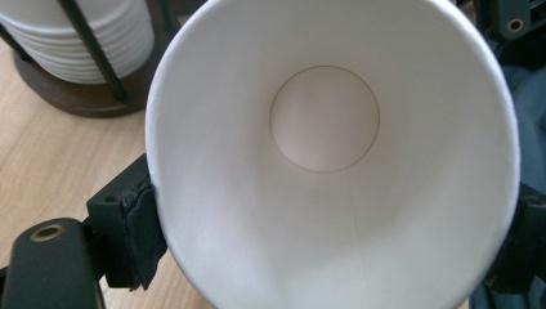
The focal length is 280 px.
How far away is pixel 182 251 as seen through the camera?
2.96 inches

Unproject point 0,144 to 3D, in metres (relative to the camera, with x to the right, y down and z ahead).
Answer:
(-0.165, -0.006, 0.169)

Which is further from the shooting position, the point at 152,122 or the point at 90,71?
the point at 90,71

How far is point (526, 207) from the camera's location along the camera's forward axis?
61 millimetres

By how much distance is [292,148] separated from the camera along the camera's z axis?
136 millimetres

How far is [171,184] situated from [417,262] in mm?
72

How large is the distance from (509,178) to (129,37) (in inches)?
7.40

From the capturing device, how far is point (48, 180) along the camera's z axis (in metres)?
0.17

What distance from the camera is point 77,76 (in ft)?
0.56

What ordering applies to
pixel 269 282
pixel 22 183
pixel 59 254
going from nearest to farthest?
pixel 59 254, pixel 269 282, pixel 22 183

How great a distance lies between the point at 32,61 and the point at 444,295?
0.799 feet

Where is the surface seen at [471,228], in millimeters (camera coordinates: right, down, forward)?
(49, 18, 68)

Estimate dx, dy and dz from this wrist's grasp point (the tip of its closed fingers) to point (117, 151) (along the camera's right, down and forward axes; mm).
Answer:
(-110, -4, 68)

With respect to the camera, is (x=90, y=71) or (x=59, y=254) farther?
(x=90, y=71)

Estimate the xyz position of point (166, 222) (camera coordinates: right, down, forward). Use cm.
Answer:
(-2.8, 1.8, 7.4)

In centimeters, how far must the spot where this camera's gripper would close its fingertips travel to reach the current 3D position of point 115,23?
12.6

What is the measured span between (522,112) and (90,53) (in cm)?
32.9

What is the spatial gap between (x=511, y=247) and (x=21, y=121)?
0.24m

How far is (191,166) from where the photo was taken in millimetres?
85

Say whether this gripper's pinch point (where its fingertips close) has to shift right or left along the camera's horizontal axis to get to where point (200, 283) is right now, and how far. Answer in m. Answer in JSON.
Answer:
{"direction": "left", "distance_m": 0.029}

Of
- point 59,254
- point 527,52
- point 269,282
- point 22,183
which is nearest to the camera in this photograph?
point 59,254

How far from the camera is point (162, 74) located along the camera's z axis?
0.07 m

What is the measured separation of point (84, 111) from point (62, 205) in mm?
59

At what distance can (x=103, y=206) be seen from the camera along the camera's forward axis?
62mm

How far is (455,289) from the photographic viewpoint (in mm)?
66

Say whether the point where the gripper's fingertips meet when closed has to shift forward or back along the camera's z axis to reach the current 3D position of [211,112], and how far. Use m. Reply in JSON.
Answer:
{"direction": "back", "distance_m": 0.023}

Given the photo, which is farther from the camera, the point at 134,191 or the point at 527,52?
the point at 527,52
